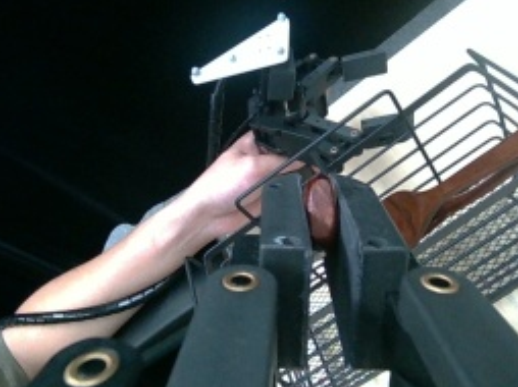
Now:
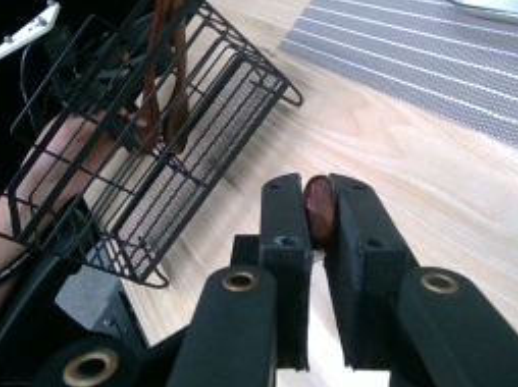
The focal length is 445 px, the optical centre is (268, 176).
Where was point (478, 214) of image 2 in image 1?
out of view
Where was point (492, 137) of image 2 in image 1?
out of view
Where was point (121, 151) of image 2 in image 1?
hidden
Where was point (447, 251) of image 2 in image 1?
out of view
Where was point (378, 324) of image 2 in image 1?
on the gripper
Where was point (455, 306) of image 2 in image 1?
on the gripper
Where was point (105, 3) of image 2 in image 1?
out of view
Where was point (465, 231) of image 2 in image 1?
out of view
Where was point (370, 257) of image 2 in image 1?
on the gripper
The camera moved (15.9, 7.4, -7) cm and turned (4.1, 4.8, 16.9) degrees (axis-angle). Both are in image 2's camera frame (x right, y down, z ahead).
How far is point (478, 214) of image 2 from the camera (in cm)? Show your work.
Same point in image 1: out of view, so can't triangulate
Depth by eye ~ 23.7 cm
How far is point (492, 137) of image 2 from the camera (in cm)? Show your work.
Same point in image 1: out of view, so can't triangulate
Depth by eye ~ 25.0 cm
